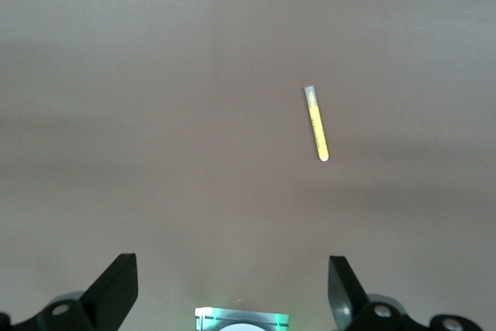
**The yellow pen at pixel (310, 89), left or right of the fingertips, and how much?**
It comes to 103 mm right.

**how much further forward from the fingertips to the yellow pen at pixel (310, 89)**
That'd be 397 mm.

